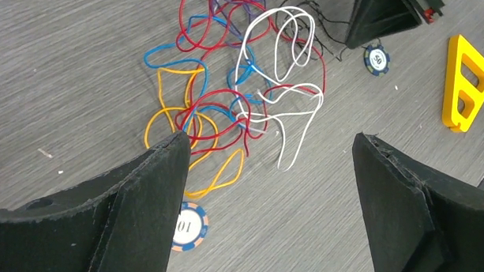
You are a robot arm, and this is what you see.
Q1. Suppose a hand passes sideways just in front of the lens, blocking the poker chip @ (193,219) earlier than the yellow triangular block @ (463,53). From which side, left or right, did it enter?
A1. left

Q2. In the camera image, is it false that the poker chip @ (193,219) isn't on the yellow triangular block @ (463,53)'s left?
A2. yes

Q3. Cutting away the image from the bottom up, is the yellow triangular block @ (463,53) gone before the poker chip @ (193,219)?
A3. no

